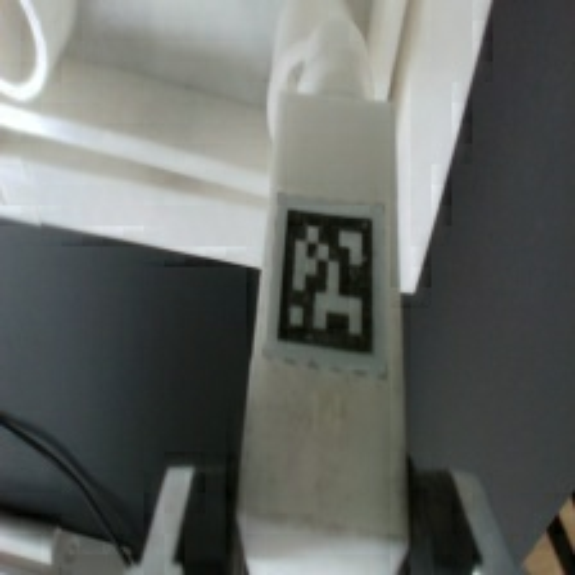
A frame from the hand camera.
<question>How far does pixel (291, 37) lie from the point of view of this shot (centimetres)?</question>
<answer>15.2 cm.</answer>
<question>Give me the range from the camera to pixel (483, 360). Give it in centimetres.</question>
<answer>24.3 cm.</answer>
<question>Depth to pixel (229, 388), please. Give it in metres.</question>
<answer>0.280 m.</answer>
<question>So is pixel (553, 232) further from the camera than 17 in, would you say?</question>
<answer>No.</answer>
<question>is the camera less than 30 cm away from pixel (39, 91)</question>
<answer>Yes.</answer>
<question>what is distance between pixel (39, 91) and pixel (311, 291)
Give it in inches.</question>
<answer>5.0 in.</answer>
